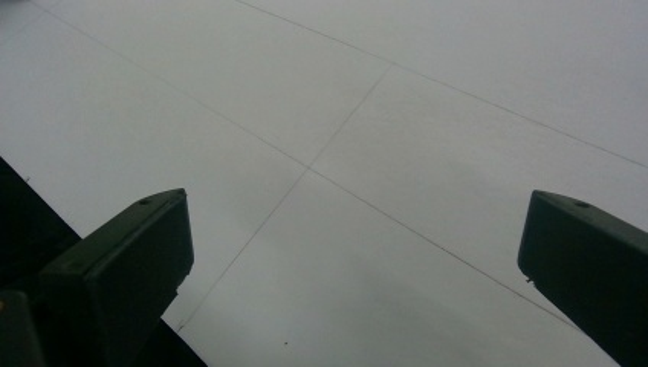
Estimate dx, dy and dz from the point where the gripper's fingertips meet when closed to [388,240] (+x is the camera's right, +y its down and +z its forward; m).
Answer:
(0.025, 0.023, 0.058)

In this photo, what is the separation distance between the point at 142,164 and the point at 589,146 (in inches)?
10.27

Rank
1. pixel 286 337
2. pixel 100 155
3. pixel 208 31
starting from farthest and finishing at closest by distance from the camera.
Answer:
1. pixel 208 31
2. pixel 100 155
3. pixel 286 337

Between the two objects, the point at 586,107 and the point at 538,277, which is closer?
the point at 538,277

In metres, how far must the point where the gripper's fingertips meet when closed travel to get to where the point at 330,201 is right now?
0.072

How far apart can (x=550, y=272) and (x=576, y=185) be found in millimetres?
115

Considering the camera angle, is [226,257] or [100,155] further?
[100,155]

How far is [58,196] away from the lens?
210 mm

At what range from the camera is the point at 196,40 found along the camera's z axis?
0.256 metres

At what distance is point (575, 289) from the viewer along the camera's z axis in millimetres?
75

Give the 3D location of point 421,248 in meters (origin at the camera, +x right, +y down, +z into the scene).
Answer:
(0.049, 0.033, 0.166)

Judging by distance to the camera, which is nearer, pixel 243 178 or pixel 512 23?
pixel 243 178

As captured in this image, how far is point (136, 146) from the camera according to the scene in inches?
8.64

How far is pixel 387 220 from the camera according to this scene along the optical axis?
175mm

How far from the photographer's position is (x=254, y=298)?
0.167m

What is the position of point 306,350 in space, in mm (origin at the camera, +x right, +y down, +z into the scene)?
(-8, 78, 154)

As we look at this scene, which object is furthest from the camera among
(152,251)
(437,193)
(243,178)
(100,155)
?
(100,155)

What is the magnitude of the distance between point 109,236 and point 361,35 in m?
0.216

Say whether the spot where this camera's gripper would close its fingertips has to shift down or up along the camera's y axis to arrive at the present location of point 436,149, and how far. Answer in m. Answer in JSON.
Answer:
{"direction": "up", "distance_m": 0.026}

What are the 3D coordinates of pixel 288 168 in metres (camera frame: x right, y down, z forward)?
(-0.021, -0.008, 0.196)

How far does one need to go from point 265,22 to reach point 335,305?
8.32 inches

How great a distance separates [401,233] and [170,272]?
121 millimetres

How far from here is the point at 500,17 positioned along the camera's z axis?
0.224 metres

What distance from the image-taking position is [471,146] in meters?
0.186

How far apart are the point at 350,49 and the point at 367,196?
11.1cm

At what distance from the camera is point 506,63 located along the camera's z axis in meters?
0.207

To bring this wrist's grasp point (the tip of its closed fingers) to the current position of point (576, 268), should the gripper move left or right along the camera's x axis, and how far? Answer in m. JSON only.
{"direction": "right", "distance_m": 0.049}
